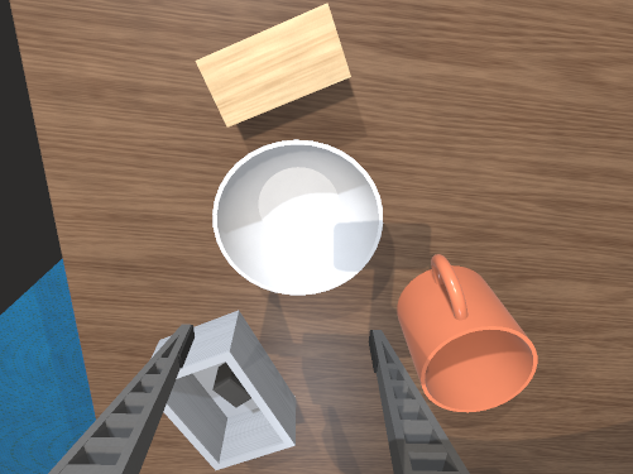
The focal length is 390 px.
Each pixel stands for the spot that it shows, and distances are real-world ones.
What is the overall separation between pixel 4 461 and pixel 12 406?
0.406 meters

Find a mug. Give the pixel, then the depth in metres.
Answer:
(468,358), 0.354 metres

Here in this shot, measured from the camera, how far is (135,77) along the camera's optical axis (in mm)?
268

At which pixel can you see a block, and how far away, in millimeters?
(276, 66), 236 millimeters

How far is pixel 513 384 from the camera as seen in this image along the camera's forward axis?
30.7cm

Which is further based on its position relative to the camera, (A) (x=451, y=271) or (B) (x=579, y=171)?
(B) (x=579, y=171)

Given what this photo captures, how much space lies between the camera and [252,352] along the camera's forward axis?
1.153ft

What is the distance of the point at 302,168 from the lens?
0.296 meters

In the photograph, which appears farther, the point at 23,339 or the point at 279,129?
the point at 23,339

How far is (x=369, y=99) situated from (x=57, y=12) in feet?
0.686

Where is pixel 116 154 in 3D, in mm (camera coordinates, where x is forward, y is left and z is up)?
(291, 148, 61)

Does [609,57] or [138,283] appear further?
[138,283]

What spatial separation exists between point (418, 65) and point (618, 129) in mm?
164

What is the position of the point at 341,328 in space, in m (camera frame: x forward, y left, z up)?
(0.372, -0.024, -0.087)

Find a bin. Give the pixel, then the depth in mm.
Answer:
(216, 417), 398 mm

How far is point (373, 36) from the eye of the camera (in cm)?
26.2

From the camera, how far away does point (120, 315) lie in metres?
0.357

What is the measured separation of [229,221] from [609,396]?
0.450 meters

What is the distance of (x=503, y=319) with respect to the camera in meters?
0.283

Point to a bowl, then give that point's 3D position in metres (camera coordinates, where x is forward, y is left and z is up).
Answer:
(297, 218), at (0.315, 0.015, 0.015)

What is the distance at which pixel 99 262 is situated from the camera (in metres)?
0.331
